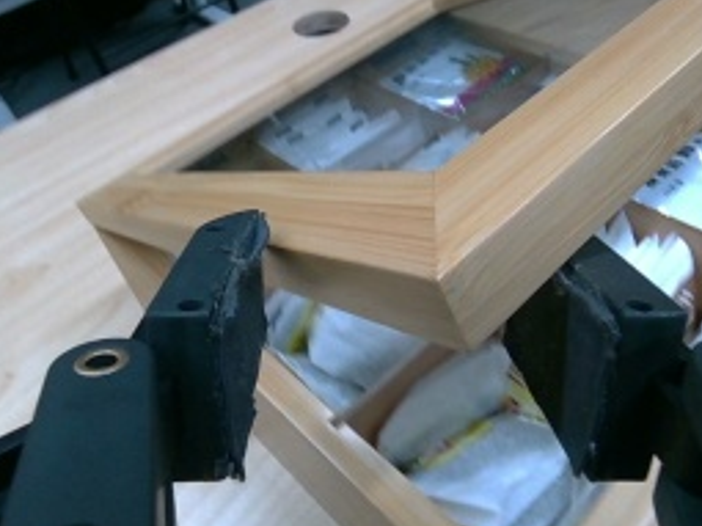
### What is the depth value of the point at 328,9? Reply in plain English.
Along the camera's viewing axis, the point at 328,9 is 54.0 cm out.

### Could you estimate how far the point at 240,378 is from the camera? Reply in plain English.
The point at 240,378 lies at roughly 8.7 cm from the camera.

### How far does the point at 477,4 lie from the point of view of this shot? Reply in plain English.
The depth at the point at 477,4 is 34.3 cm.

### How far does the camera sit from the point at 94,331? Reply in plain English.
Seen from the camera, the point at 94,331 lies at a depth of 31.1 cm.

